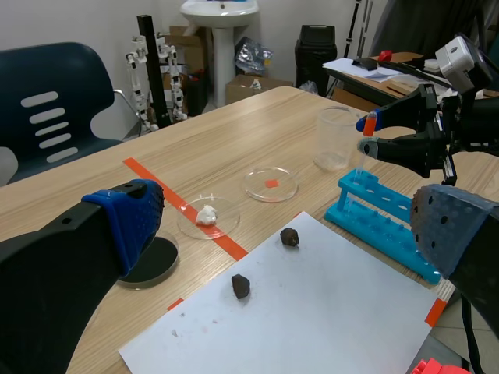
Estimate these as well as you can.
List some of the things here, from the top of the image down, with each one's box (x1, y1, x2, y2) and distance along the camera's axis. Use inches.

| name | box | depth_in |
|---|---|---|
| white pedestal sink | [181, 0, 259, 108] | 76.9 |
| cardboard box | [165, 26, 207, 73] | 85.0 |
| dark blue chair | [0, 43, 122, 183] | 37.5 |
| white paper sheet | [323, 58, 402, 82] | 43.1 |
| cardboard box | [225, 75, 293, 104] | 89.3 |
| clear plastic beaker | [314, 106, 362, 171] | 20.0 |
| clear petri dish | [243, 167, 298, 203] | 20.4 |
| blue test tube rack | [325, 170, 441, 284] | 15.9 |
| clear petri dish | [177, 195, 240, 240] | 17.7 |
| white chunk | [196, 205, 217, 225] | 17.1 |
| white paper sheet | [119, 213, 436, 374] | 13.5 |
| dark brown rock | [280, 228, 299, 247] | 15.8 |
| dark brown rock | [232, 274, 250, 299] | 13.4 |

